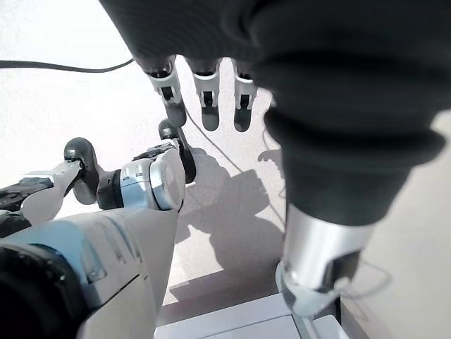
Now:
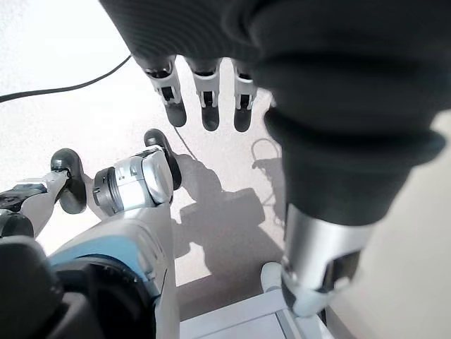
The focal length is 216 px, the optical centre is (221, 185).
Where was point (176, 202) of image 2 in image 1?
[189, 196]
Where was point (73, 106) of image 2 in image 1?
[87, 93]
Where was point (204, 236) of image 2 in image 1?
[218, 232]
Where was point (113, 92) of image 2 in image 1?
[127, 79]
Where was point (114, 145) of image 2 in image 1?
[128, 134]
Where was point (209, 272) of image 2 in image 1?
[221, 268]
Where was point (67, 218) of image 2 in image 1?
[80, 208]
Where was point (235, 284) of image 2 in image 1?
[247, 280]
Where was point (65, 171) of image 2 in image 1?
[78, 162]
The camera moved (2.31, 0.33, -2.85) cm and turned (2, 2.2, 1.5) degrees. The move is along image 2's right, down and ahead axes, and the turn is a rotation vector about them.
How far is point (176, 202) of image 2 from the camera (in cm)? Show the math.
Match in image 1: (189, 196)
Lens distortion: small
With the camera's turn undone = (189, 196) rotated by (-2, -2.2, -1.5) degrees = (181, 205)
Disparity in x = 181 − 176 = 5 px, too small to triangulate
Depth by eye ≈ 72.6 cm
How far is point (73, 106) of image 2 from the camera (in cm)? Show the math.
Match in image 1: (87, 93)
Lens distortion: small
With the camera's turn undone = (87, 93) rotated by (-2, -2.2, -1.5) degrees = (75, 103)
Disparity in y = 103 − 106 = -3 px, too small to triangulate
Depth by eye ≈ 61.3 cm
